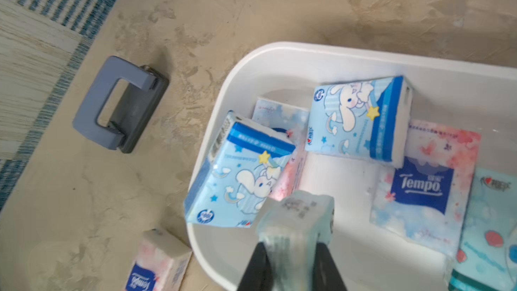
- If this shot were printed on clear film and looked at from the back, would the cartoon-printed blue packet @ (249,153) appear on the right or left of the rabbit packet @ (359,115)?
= right
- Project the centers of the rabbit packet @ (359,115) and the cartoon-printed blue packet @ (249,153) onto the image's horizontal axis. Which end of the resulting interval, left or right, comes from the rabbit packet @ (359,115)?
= right
